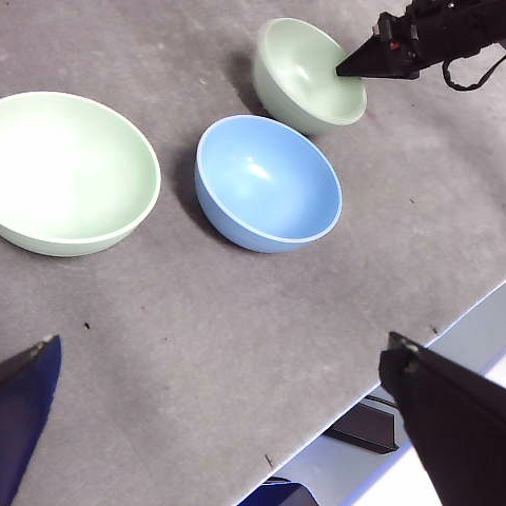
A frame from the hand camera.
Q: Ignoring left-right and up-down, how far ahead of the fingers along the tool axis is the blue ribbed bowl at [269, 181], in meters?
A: 0.358 m
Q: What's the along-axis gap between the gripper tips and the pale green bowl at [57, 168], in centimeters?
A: 28.2 cm
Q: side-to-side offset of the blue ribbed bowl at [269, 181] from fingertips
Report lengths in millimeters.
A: right by 45 mm
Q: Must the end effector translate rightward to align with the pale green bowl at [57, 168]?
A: no
